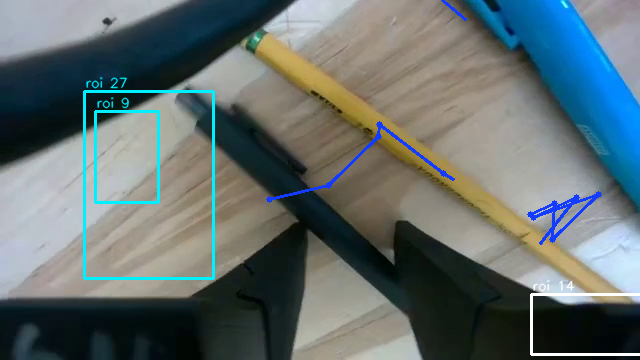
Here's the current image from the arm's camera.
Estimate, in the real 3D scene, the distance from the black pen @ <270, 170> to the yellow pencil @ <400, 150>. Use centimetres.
The distance separating the black pen @ <270, 170> and the yellow pencil @ <400, 150> is roughly 3.6 centimeters.
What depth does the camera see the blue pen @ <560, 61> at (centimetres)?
The z-distance from the camera to the blue pen @ <560, 61> is 7.8 centimeters.
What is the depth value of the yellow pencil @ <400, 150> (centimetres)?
Along the camera's viewing axis, the yellow pencil @ <400, 150> is 8.9 centimeters out.
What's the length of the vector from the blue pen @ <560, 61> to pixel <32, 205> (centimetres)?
In the real scene, the blue pen @ <560, 61> and pixel <32, 205> are separated by 15.7 centimeters, point to point.
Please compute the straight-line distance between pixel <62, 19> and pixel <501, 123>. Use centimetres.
The segment joining pixel <62, 19> and pixel <501, 123> has a length of 12.1 centimeters.
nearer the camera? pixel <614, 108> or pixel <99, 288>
Measured from the camera, the closer of pixel <614, 108> and pixel <99, 288> is pixel <614, 108>.
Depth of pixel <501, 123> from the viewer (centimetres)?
The distance from the camera to pixel <501, 123> is 8.5 centimeters.
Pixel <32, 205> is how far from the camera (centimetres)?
In camera coordinates, pixel <32, 205> has a depth of 10.2 centimeters.
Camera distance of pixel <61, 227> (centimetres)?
The photo places pixel <61, 227> at a depth of 10.4 centimeters.
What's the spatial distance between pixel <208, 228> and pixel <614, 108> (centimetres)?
The real-world distance between pixel <208, 228> and pixel <614, 108> is approximately 11.4 centimeters.
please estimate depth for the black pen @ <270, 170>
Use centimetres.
The black pen @ <270, 170> sits 9.1 centimeters from the camera.
